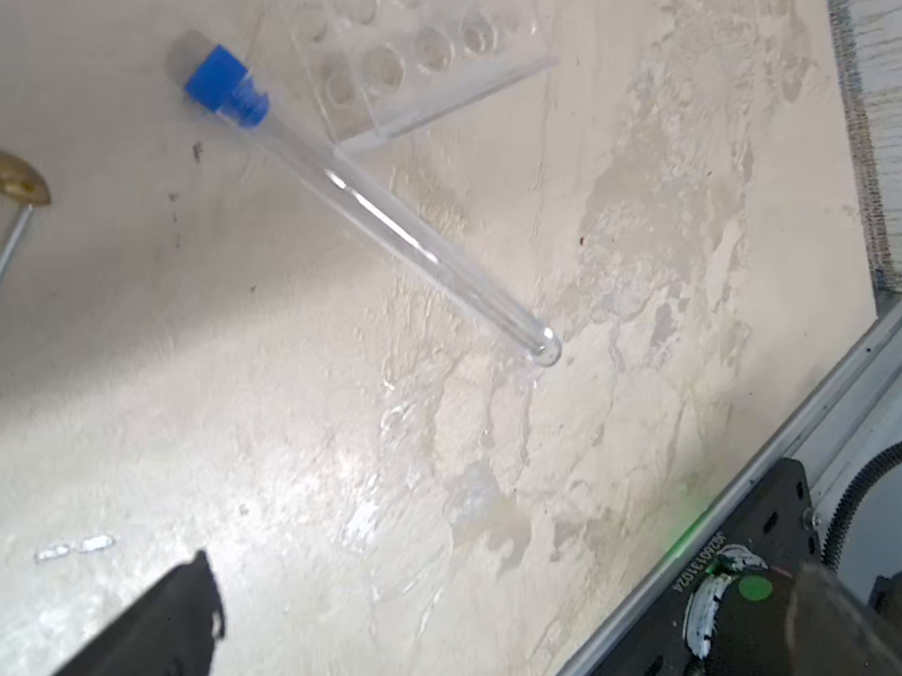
Would tapping the tube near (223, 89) from the left move it closer to the middle of the image?
=> Yes
Were the tube dragged directly away from the gripper, would it drift left or right in this view?
=> Left
